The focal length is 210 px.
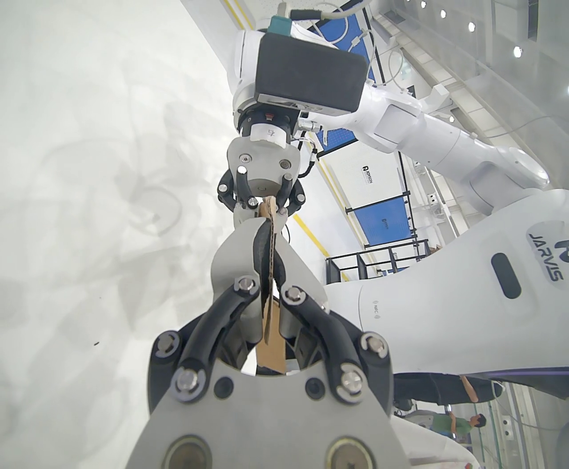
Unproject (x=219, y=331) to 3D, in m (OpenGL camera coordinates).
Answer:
(-0.018, -0.032, -0.073)

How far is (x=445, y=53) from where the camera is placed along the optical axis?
13.672 feet

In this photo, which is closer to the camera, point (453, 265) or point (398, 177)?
point (453, 265)

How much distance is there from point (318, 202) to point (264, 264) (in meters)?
2.904

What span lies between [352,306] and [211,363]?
0.490 m

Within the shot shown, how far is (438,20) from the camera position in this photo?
3920 millimetres

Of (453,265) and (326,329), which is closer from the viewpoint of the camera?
(326,329)

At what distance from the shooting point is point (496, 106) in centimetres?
345.8

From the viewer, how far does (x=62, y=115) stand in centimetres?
20.8

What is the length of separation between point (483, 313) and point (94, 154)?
1.819 feet

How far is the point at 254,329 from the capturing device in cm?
9.3

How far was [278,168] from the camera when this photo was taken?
204 millimetres

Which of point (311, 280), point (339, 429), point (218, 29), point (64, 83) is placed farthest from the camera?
point (218, 29)

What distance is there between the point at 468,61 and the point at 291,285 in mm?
6416

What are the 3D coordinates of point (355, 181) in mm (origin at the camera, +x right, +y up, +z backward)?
(1383, 938, -3498)

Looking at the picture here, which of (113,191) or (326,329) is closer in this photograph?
(326,329)

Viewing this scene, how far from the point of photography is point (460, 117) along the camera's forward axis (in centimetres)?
411.8

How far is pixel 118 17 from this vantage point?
284mm

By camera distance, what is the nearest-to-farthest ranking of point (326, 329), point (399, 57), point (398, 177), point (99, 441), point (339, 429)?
1. point (339, 429)
2. point (326, 329)
3. point (99, 441)
4. point (398, 177)
5. point (399, 57)

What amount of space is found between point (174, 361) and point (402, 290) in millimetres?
469

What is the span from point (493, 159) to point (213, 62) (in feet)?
2.055

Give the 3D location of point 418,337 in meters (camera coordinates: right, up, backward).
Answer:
(0.268, -0.181, -0.375)

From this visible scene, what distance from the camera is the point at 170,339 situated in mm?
72
